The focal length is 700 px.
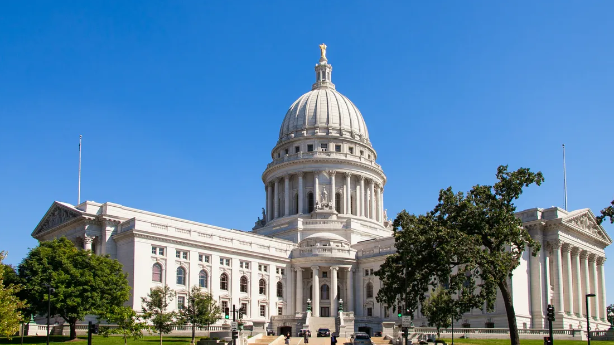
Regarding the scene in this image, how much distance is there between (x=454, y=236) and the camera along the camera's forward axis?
54.2 metres

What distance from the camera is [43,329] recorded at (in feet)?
255

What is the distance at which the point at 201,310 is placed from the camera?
68.4 m

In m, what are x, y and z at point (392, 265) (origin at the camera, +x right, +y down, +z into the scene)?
(7.16, 7.77, 58.66)

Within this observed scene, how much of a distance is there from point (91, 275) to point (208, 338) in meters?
15.0

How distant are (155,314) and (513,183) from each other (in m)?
33.8

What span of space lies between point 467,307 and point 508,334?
1922 cm

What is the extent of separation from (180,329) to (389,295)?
29.1 meters

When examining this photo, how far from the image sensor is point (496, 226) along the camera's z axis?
55318 mm

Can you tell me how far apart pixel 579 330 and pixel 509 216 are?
25.4 meters

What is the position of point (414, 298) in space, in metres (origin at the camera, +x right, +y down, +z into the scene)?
(8.78, 10.28, 56.99)

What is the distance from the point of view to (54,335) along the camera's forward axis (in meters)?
72.2

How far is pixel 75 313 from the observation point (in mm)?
66173

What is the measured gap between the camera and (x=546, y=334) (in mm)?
73638

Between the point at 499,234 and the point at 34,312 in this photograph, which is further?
the point at 34,312

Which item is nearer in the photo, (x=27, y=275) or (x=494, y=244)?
(x=494, y=244)

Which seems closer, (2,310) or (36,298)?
(2,310)

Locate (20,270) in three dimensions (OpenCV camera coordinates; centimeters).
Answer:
(-2805, 956, 6898)

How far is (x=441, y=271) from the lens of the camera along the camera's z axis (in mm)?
55636

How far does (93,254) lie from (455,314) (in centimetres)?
3797

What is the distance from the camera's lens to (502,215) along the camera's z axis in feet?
181
